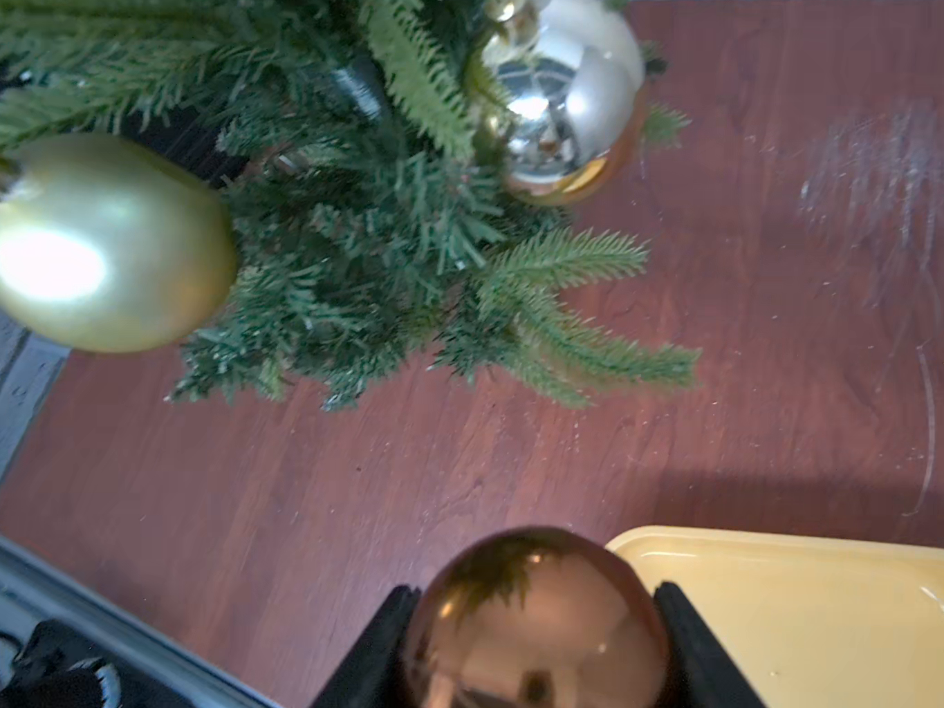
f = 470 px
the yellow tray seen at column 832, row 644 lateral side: right
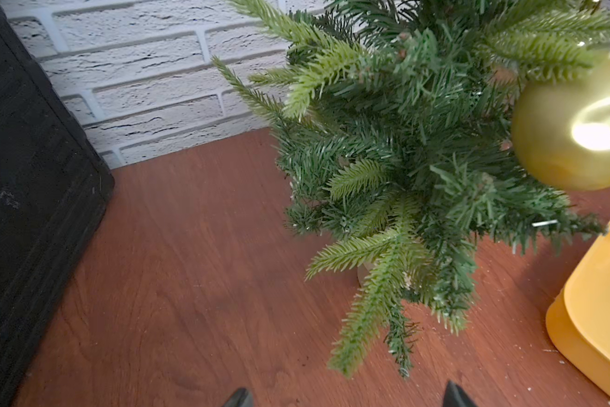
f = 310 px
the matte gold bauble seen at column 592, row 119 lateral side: right
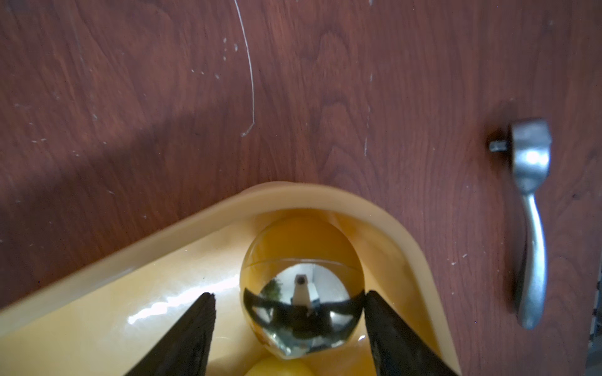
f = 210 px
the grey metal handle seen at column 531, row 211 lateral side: right
